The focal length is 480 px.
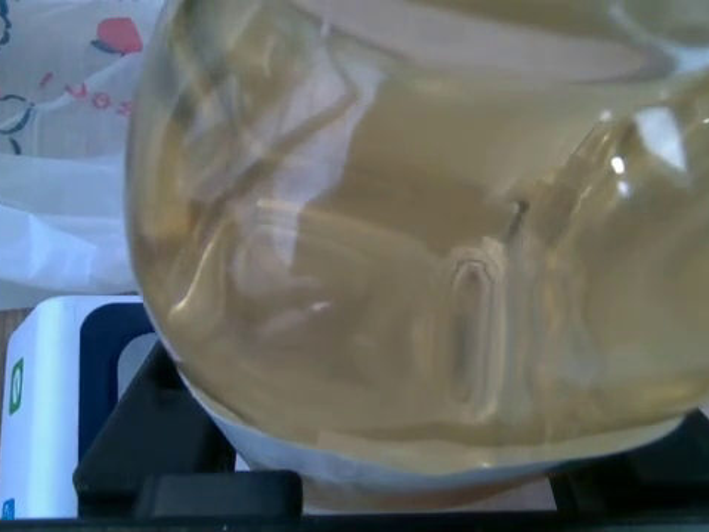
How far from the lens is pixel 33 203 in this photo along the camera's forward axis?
20.5 centimetres

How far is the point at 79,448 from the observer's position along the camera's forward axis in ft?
0.451

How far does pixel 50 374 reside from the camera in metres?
0.143

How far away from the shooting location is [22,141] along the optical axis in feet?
0.718

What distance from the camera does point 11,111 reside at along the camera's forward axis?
22.0 centimetres

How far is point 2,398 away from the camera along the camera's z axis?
17.5 cm

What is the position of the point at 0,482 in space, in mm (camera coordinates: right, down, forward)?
(-120, 73, 156)

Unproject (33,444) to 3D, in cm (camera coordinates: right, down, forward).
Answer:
(-9.5, 5.3, 13.7)

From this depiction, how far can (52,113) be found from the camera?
234 mm

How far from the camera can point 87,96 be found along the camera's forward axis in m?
0.249

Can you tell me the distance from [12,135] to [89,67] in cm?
6.2

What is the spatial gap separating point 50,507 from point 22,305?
8.7 cm

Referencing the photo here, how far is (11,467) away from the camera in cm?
14.8

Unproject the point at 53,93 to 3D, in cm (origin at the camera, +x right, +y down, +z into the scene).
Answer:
(-15.4, -8.8, 23.7)
